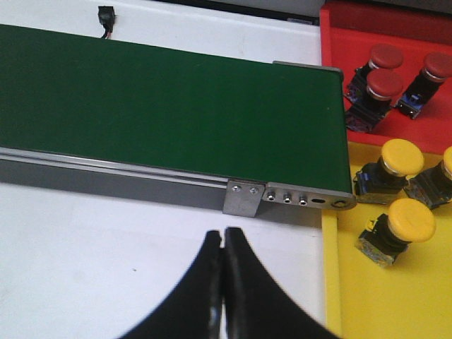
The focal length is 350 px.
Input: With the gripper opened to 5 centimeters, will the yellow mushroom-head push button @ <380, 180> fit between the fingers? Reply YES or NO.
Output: YES
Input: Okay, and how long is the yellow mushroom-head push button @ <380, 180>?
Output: approximately 8.0 centimeters
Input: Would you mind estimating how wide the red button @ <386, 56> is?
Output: approximately 3.6 centimeters
